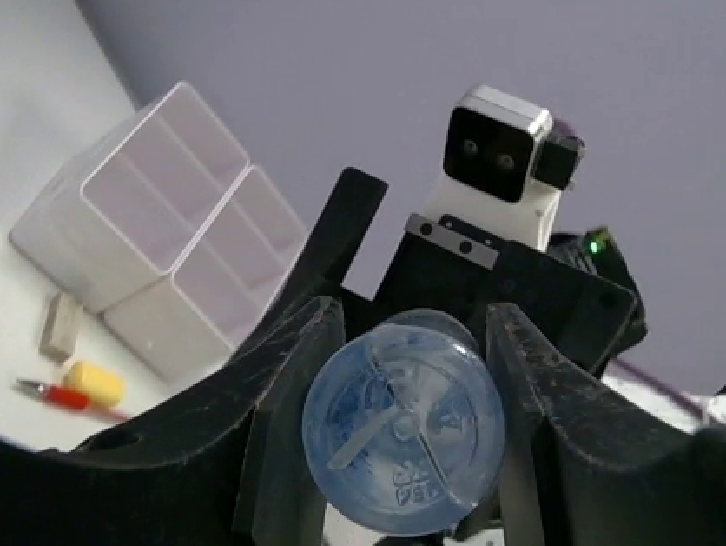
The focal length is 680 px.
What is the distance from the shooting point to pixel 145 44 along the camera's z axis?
0.872 m

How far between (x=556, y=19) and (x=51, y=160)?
0.544 m

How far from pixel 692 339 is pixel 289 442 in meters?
0.768

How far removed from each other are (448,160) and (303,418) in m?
0.206

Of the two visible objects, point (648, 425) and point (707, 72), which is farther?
point (707, 72)

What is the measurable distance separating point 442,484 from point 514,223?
0.214 meters

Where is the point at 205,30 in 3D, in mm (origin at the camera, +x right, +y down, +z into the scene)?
(-193, -301, 851)

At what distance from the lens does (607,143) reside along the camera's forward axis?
750 millimetres

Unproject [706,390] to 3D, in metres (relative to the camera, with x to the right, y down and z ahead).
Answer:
(0.399, 0.138, 0.757)

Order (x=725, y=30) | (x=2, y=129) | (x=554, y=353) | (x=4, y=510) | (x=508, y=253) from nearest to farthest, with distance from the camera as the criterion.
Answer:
(x=4, y=510)
(x=554, y=353)
(x=508, y=253)
(x=2, y=129)
(x=725, y=30)

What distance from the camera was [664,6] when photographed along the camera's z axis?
71.5cm

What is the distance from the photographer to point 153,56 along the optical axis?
872 millimetres

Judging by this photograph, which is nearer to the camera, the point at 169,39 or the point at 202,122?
the point at 202,122

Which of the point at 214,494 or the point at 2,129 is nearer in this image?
the point at 214,494

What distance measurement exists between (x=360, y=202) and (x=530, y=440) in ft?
0.746

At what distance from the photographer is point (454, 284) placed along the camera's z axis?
0.296 meters

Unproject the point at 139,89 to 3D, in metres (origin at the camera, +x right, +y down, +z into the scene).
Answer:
(-0.280, -0.233, 0.883)

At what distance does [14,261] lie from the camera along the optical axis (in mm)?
530

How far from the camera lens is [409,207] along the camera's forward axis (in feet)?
2.706

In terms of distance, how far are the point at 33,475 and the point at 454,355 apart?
6.8 cm

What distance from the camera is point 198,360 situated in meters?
0.600

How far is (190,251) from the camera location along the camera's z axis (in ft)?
1.874

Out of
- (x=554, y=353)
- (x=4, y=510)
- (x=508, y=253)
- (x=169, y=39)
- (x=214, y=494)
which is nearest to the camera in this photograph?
(x=4, y=510)
